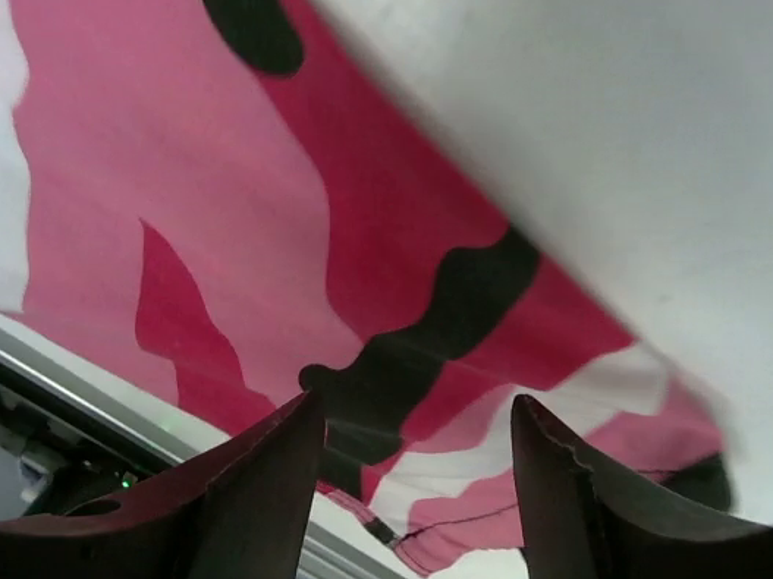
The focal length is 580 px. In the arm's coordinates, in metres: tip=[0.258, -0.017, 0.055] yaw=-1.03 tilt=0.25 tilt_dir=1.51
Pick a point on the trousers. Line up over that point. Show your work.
Trousers: at (192, 203)
Spot straight below the gripper: (445, 317)
Gap right in the image ≈ -0.082 m
Gap up in the image ≈ 0.025 m
Image right, in the arm's axes = (cos(yaw), sin(yaw)) = (cos(-1.03), sin(-1.03)) = (0.515, -0.857)
Image up, in the arm's axes = (-sin(yaw), cos(yaw)) = (0.857, 0.515)
Move = gap right × image right + gap up × image up = -0.082 × (0.515, -0.857) + 0.025 × (0.857, 0.515) = (-0.021, 0.083) m
Target = tip + move = (0.258, -0.017) + (-0.021, 0.083) = (0.237, 0.066) m
Distance to move = √((-0.021)² + 0.083²) = 0.086 m
Lined up before the move (within 0.02 m)? 0.086 ≥ 0.02, so no
